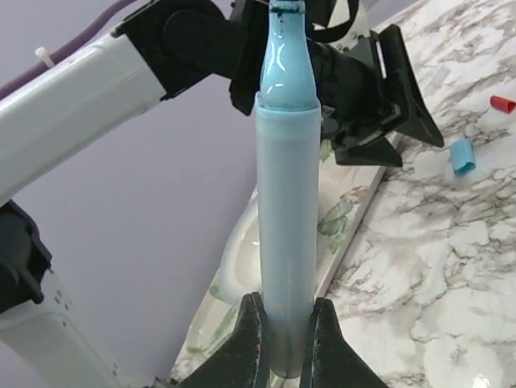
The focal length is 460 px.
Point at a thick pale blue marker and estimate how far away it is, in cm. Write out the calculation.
Pixel: (286, 104)
Edges: (258, 176), (318, 176)
Size in the image = 318 - 258 = 60 px
True size ≈ 1.3 cm
Depth = focal length · true size / size in the image = 460 · 1.3 / 60 = 10.0 cm
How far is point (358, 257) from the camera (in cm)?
55.8
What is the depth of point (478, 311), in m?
0.397
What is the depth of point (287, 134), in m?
0.094
